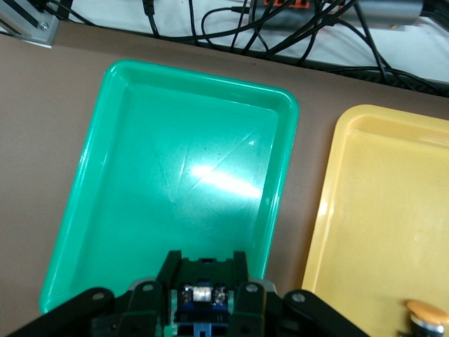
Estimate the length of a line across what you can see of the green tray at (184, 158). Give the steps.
True span ≈ 24.7 cm
Edges: (74, 181), (274, 224)
Span in pixels = √((274 - 74)² + (224 - 181)²) = 205 px
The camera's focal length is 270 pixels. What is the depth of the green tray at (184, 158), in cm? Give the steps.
Distance from the camera = focal length · true span / span in pixels = 270 · 24.7 / 205 = 32.5 cm
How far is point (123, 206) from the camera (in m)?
0.350
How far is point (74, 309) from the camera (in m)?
0.102
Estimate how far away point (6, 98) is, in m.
0.378
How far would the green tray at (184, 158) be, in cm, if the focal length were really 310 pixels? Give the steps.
Distance from the camera = focal length · true span / span in pixels = 310 · 24.7 / 205 = 37.4 cm
